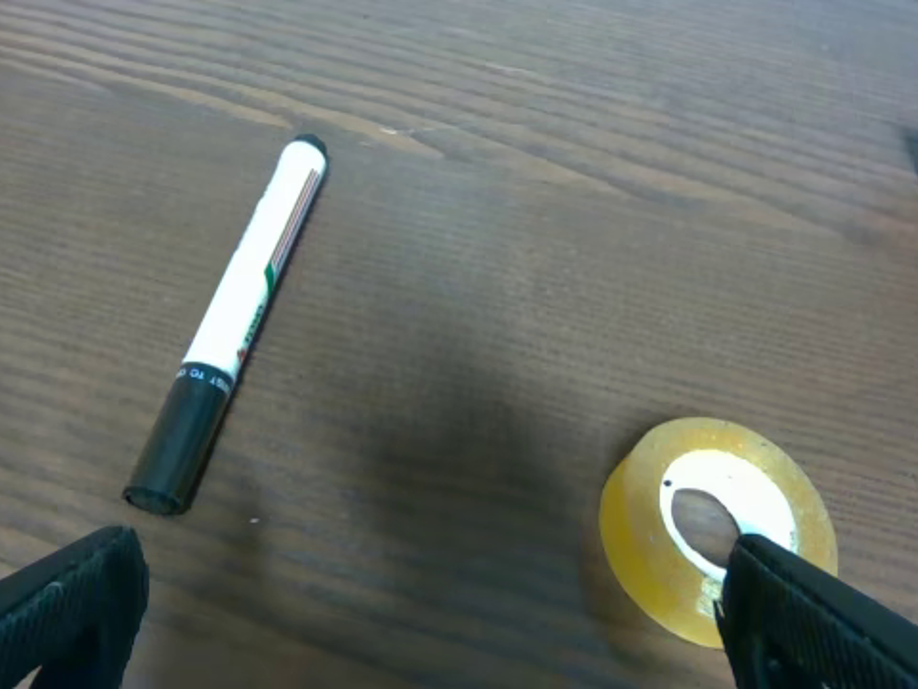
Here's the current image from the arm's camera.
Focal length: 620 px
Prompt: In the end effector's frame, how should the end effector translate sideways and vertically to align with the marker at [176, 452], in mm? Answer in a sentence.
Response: To line the gripper up with the marker at [176, 452] in its own frame, it should move 64 millimeters left and 23 millimeters down.

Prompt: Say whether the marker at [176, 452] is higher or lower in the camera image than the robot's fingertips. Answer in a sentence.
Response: In the camera image, the marker at [176, 452] appears higher than the robot's fingertips.

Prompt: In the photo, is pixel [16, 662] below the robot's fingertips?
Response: Yes.

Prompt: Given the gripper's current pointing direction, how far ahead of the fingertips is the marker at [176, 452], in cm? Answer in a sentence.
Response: The forward distance from the fingertips along the approach axis to the marker at [176, 452] is 6.1 centimeters.

